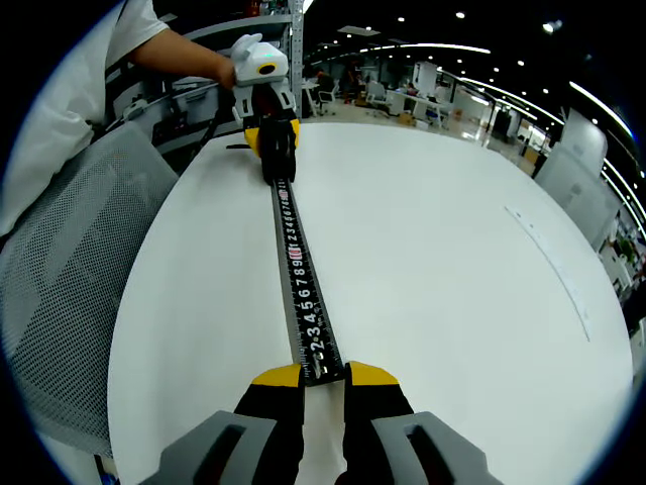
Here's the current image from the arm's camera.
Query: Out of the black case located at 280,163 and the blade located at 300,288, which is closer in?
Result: Pretty sure it's the blade.
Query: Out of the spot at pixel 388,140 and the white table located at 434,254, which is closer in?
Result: Pretty sure it's the white table located at 434,254.
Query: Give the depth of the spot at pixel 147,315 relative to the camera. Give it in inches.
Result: Depth: 5 in.
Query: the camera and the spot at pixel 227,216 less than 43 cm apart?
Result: Yes.
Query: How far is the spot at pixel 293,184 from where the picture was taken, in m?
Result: Approximately 0.28 m.
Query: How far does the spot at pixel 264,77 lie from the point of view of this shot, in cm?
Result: Roughly 23 cm.
